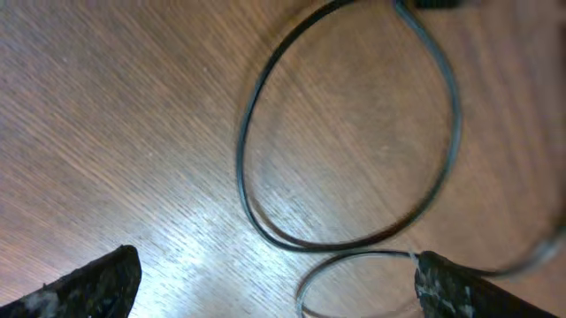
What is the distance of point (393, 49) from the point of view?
125 mm

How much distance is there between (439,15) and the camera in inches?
4.75

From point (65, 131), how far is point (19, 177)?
0.034 m

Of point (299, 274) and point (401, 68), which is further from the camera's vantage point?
point (299, 274)

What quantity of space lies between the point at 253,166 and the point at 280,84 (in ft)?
0.138

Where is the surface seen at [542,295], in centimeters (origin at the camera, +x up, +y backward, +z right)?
(-10.2, -21.2, 19.4)

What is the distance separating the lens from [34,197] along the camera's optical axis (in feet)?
0.450

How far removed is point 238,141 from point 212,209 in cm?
4.1

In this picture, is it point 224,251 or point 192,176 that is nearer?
point 192,176

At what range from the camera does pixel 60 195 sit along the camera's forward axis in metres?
0.138

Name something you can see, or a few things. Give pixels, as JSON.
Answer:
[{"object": "cable ring", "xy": [355, 132]}]

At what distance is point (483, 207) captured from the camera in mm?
169

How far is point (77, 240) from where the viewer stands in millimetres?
150

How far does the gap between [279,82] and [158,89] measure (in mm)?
52

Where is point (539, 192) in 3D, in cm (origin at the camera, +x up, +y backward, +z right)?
(-2.0, -16.9, 15.4)

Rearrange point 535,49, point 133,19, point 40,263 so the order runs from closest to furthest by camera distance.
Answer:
point 133,19 → point 535,49 → point 40,263

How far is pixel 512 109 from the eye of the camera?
14.3 cm

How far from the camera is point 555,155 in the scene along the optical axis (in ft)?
0.518
